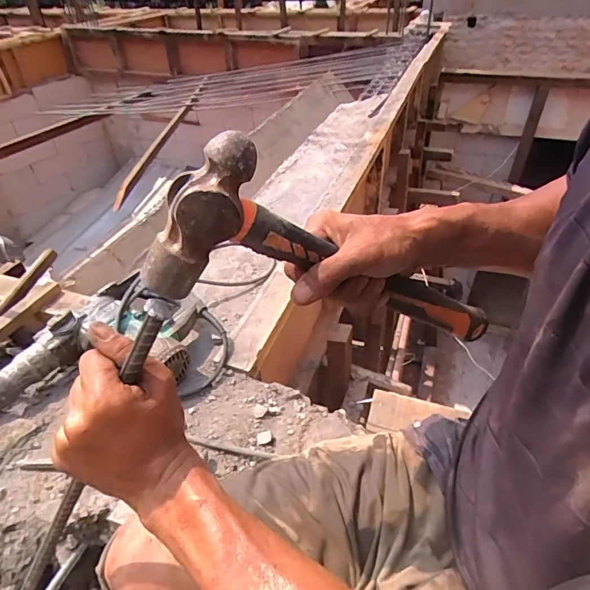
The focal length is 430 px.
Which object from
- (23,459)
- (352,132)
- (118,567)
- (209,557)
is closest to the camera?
(209,557)

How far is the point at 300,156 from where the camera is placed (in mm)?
1410

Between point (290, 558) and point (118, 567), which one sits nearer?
point (290, 558)

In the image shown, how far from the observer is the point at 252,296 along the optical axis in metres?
0.87

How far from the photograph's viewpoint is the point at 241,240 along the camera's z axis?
0.30m

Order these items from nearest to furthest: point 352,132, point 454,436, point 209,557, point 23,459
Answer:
point 209,557 → point 454,436 → point 23,459 → point 352,132

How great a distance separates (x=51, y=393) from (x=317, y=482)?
1.671ft

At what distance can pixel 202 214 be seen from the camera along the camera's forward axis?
27.0 cm

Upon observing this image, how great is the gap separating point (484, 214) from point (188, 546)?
0.35 m

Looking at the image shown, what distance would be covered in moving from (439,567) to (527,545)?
11.7cm

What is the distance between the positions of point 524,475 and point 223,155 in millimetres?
293

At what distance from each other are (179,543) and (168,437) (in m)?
0.07

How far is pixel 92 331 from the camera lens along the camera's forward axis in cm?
30.3

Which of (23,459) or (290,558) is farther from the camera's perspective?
(23,459)

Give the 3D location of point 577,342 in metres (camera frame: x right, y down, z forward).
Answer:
(0.163, 0.027, 0.247)

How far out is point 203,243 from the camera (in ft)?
0.93

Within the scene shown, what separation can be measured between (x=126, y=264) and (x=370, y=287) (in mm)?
960

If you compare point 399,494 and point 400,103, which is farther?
point 400,103

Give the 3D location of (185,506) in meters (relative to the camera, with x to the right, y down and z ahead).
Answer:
(-0.074, 0.144, 0.290)

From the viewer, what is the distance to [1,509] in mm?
556

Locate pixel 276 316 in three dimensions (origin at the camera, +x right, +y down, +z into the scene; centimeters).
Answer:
(-3.6, 4.0, 80.3)

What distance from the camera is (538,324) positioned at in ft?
0.94

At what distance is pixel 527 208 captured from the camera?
394 mm
